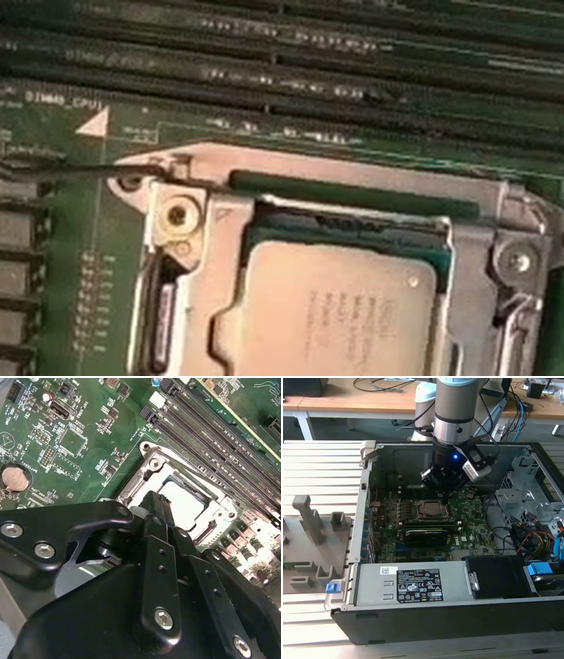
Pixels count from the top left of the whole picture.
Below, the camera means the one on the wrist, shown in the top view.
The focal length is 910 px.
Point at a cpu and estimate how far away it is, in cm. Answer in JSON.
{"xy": [326, 347], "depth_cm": 18.9}
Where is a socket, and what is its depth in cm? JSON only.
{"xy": [175, 310], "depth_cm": 19.0}
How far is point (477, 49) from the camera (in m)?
0.191
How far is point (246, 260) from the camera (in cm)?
19.0
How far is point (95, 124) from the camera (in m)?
0.193
